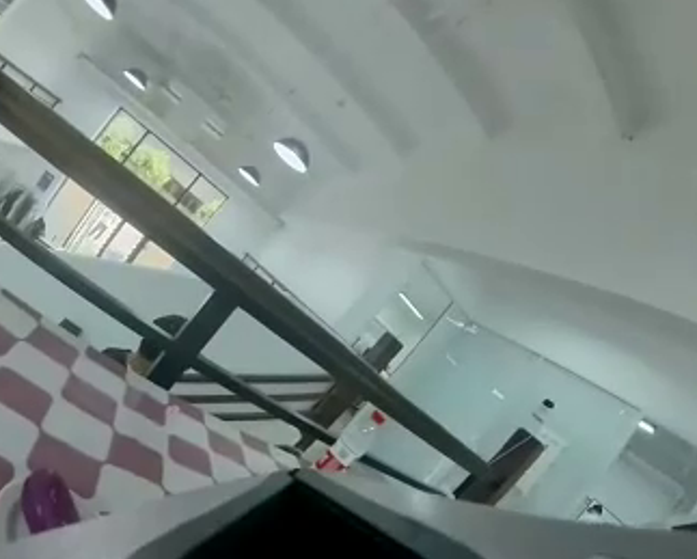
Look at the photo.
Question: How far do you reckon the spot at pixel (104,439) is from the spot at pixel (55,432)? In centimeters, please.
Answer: Around 7.3 cm.

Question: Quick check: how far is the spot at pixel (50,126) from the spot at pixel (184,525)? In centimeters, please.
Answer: Around 68.4 cm.

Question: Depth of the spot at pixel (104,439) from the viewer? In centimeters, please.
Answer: Around 32.3 cm.

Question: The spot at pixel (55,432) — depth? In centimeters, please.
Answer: Around 26.3 cm.

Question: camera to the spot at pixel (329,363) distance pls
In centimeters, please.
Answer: Around 80.9 cm.

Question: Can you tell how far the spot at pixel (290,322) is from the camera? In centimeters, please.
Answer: Around 72.5 cm.

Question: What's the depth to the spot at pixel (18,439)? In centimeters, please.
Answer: Around 21.3 cm.

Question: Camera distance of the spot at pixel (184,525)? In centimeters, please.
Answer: Around 6.0 cm.

